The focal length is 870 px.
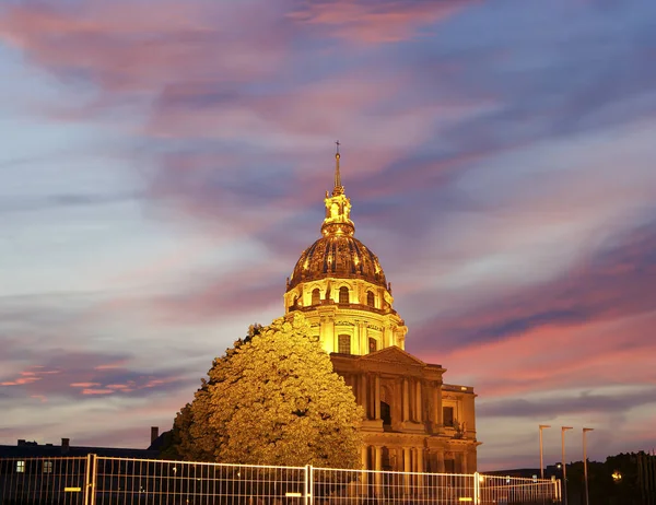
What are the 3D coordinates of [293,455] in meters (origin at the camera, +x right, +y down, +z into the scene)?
(-2.08, 12.23, 52.22)

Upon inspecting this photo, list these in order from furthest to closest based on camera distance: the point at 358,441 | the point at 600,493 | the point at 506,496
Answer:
the point at 600,493 → the point at 358,441 → the point at 506,496

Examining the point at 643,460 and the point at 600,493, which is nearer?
the point at 643,460

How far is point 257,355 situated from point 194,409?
5745 millimetres

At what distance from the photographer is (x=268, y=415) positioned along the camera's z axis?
52625 mm

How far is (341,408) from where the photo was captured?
5566 cm

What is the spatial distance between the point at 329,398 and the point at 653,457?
1946cm

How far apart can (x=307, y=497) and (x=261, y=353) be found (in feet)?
91.9

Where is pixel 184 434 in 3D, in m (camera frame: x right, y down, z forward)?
(-9.84, 12.46, 59.25)

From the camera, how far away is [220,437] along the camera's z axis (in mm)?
54062

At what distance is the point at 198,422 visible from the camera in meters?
55.8

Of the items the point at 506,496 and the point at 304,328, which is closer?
the point at 506,496

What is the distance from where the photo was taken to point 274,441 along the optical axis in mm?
52625

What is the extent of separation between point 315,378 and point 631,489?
83.6 ft

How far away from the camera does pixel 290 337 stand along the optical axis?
56.2 m

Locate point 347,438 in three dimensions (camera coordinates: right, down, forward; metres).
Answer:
(1.22, 11.93, 55.44)

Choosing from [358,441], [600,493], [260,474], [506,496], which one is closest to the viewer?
[506,496]

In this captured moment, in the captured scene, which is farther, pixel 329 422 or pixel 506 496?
pixel 329 422

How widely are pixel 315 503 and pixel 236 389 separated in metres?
19.9

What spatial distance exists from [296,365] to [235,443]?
6.28m

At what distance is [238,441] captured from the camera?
52.2 meters

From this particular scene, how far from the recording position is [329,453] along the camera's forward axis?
178ft

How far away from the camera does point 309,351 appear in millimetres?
56594
